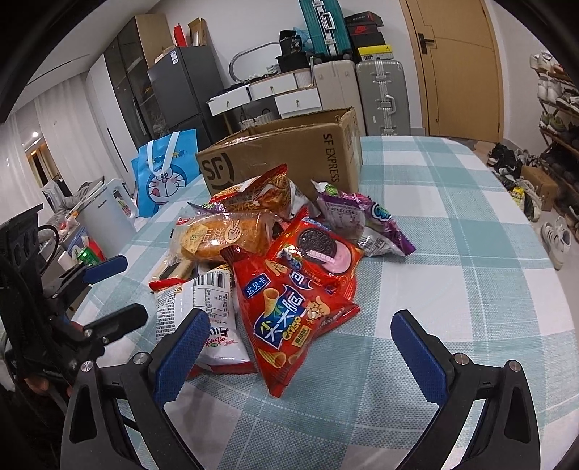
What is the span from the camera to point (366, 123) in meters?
1.48

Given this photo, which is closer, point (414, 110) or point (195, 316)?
point (195, 316)

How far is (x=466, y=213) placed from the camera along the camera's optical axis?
20.9cm

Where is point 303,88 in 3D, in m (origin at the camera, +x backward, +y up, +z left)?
(-1.406, 1.273, -0.022)

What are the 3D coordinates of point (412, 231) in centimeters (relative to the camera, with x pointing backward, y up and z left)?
(-21.1, 2.0, -11.7)

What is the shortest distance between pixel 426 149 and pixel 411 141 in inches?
2.47

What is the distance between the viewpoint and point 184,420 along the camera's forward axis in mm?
117

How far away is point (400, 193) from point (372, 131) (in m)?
1.56

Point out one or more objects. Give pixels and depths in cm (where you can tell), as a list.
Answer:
- white appliance (104, 213)
- red crisp bag (286, 318): 12.0 cm
- red Oreo pack (318, 245): 16.5 cm
- purple pack (358, 216): 16.3 cm

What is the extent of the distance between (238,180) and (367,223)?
16.8 cm

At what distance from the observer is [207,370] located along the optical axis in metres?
0.15

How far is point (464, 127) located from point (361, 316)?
8.222ft

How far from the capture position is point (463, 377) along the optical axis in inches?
1.97

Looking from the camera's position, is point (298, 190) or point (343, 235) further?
point (298, 190)

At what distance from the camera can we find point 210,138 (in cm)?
186.7

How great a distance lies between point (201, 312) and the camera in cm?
10.4

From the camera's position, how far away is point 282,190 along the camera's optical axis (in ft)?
0.60

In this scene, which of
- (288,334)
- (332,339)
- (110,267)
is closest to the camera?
(288,334)
